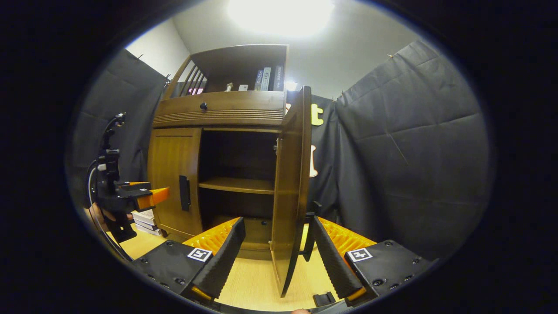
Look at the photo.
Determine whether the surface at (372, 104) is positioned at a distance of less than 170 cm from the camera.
yes

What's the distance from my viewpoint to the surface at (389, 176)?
around 59.8 cm

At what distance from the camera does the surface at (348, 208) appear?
around 89.9 cm

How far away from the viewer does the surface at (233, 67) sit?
around 68.3 cm

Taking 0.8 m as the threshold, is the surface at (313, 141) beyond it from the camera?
yes

